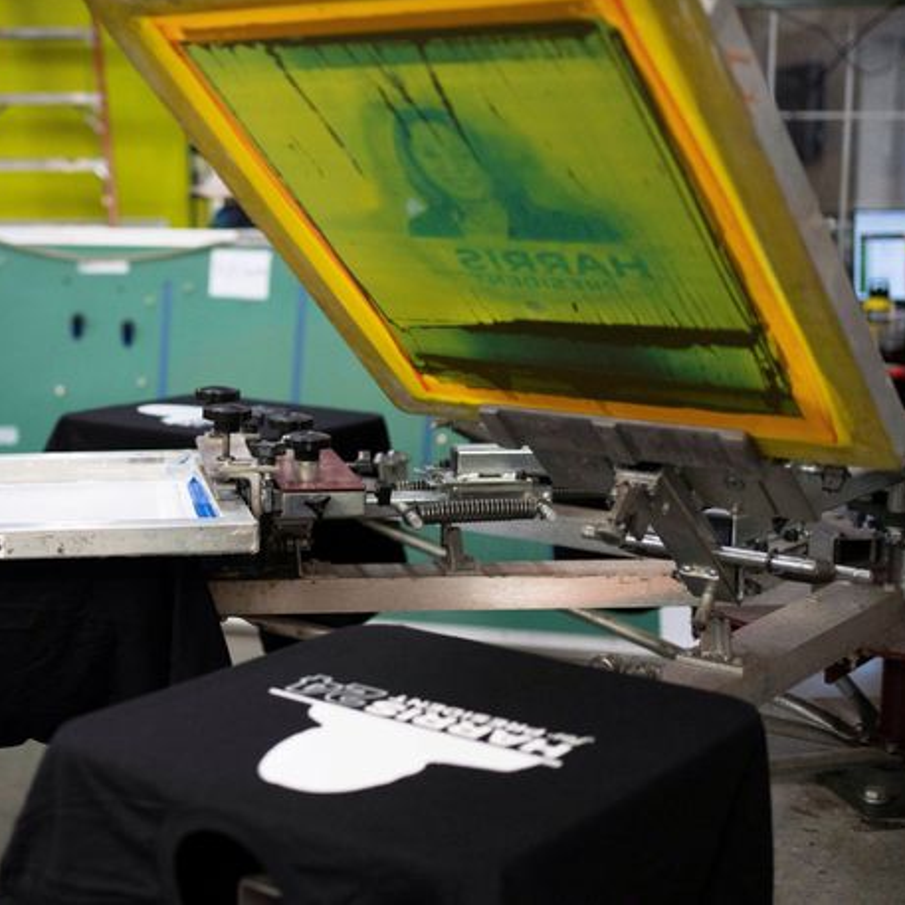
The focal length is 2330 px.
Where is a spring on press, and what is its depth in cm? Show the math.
Location: (472, 509)
Opposite edges: (404, 513), (541, 505)
Apparent size = sqrt((541 - 404)^2 + (513 - 505)^2) = 137 px
True size: about 16.0 cm
Depth = focal length * true size / apparent size = 2330 * 16.0 / 137 = 272.1 cm
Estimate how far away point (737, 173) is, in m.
1.989
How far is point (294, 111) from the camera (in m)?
2.269
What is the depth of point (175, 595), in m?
2.558
